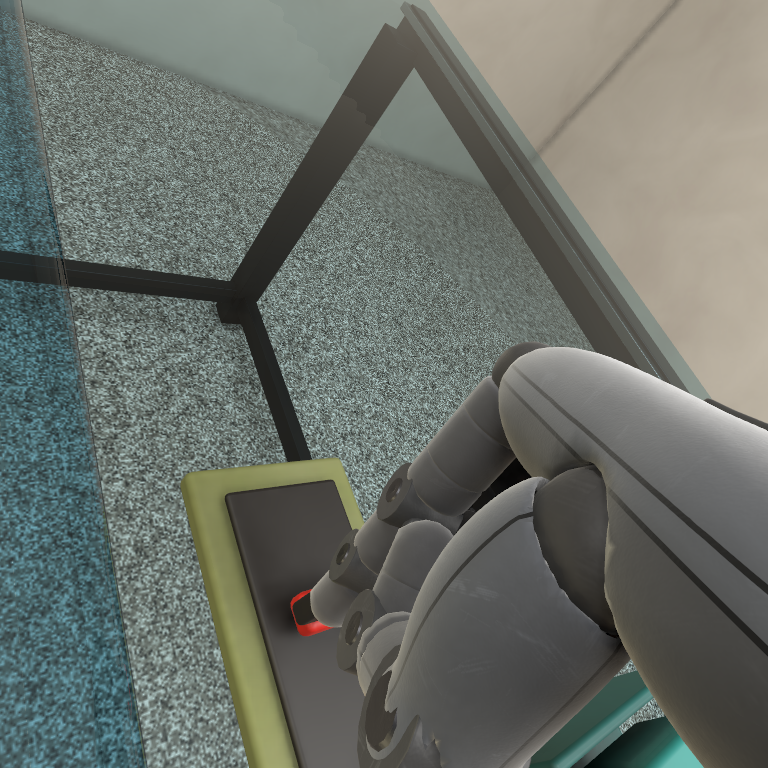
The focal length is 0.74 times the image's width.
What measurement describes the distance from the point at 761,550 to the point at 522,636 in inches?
1.37

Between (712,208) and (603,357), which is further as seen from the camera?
(712,208)

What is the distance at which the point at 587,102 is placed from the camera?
2873mm

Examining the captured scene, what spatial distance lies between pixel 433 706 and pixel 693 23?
319.7 centimetres

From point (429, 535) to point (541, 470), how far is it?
0.138 ft

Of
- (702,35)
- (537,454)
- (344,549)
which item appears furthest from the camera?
(702,35)

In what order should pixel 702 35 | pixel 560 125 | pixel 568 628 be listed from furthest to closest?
pixel 560 125 → pixel 702 35 → pixel 568 628

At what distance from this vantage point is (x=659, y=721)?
0.777 feet

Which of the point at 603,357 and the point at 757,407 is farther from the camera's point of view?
the point at 757,407

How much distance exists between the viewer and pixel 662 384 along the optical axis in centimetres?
9.8

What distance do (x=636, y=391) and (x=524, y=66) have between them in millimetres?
2897

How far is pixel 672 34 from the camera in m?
2.573

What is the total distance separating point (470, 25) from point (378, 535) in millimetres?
2605

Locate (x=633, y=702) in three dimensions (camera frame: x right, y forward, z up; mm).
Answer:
(95, 221, -122)

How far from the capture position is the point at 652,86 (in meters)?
2.637

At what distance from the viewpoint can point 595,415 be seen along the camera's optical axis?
9.2cm

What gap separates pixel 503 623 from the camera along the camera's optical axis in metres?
0.083

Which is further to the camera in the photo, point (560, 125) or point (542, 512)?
point (560, 125)

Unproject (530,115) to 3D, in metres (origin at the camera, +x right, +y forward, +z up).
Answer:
(0.716, 2.830, 1.312)

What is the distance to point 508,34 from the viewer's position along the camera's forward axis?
2388 mm

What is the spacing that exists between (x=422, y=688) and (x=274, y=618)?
0.125 metres

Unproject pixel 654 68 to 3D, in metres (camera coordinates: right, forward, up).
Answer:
(1.228, 2.631, 1.433)

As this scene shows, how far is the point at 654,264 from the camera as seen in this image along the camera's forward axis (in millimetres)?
2627
